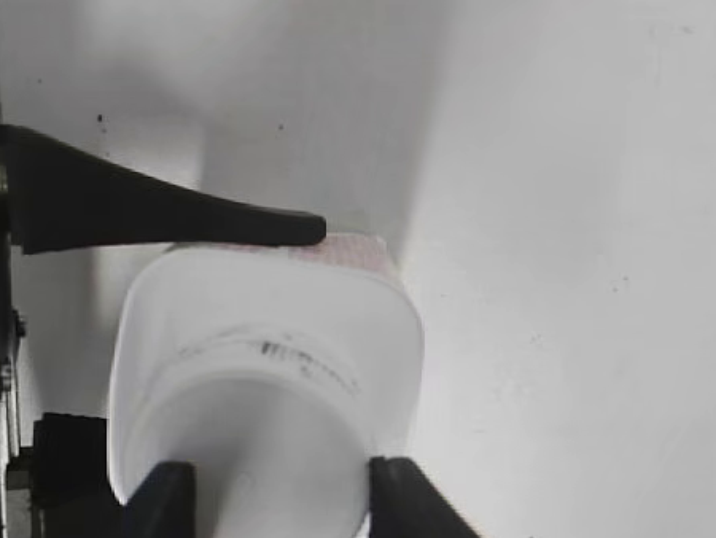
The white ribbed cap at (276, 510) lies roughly 0.3 centimetres from the fingertips.
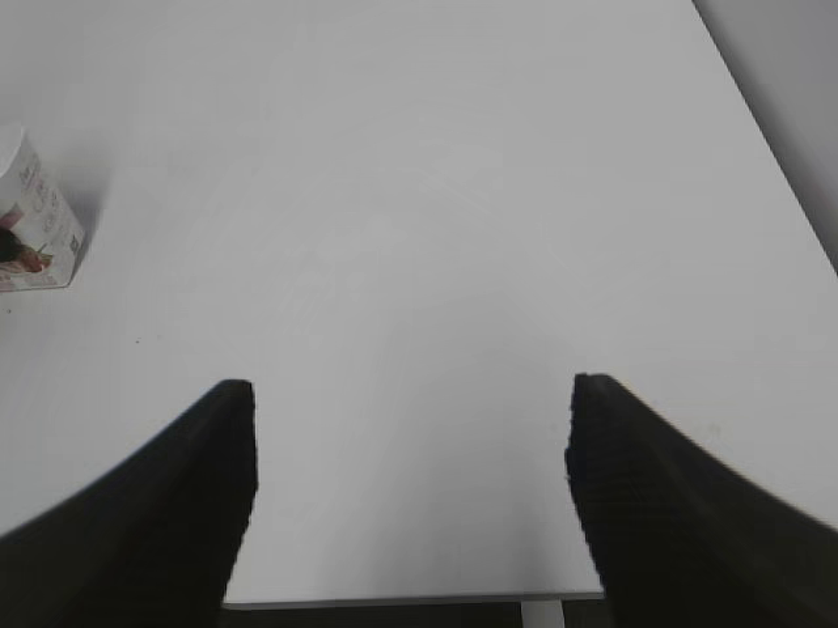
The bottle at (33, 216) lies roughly 36.5 centimetres from the fingertips.
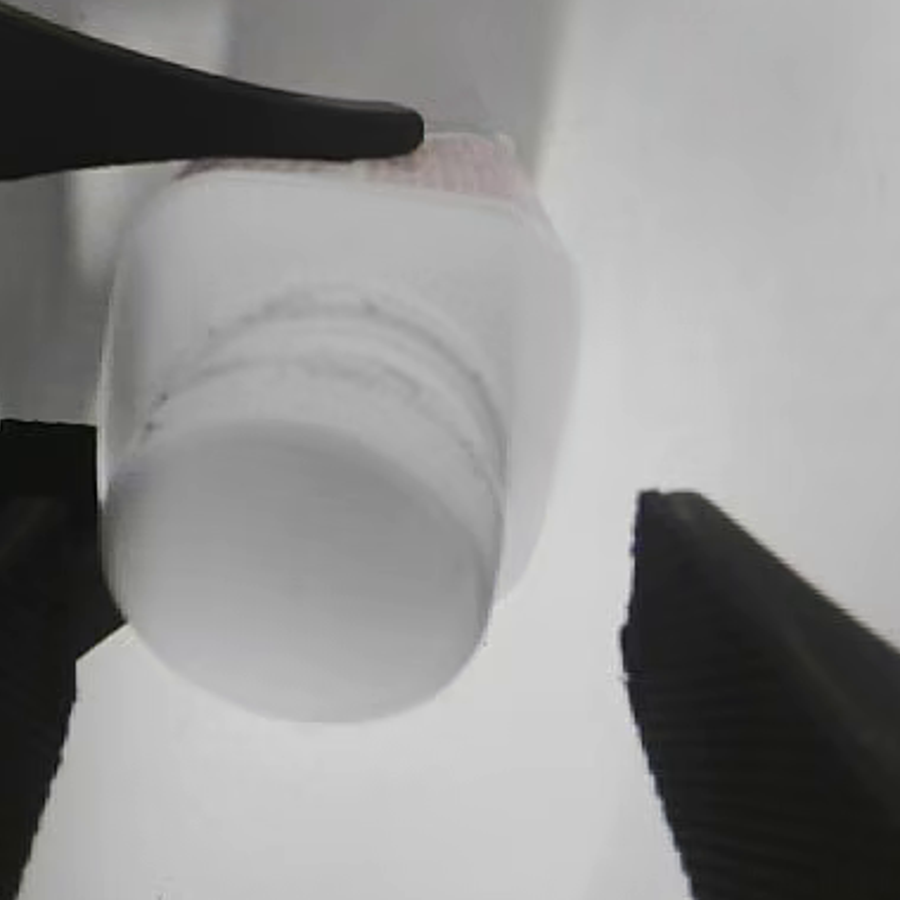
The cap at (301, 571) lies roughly 0.9 centimetres from the fingertips.
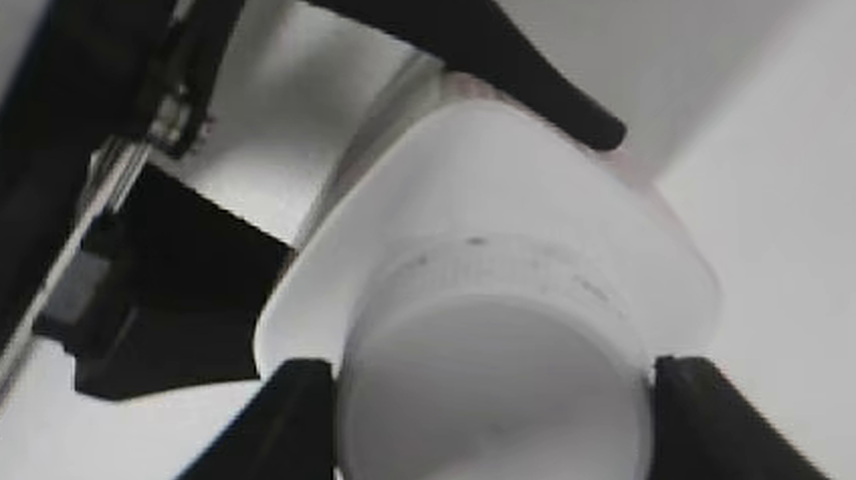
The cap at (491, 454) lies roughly 1.0 centimetres from the fingertips.
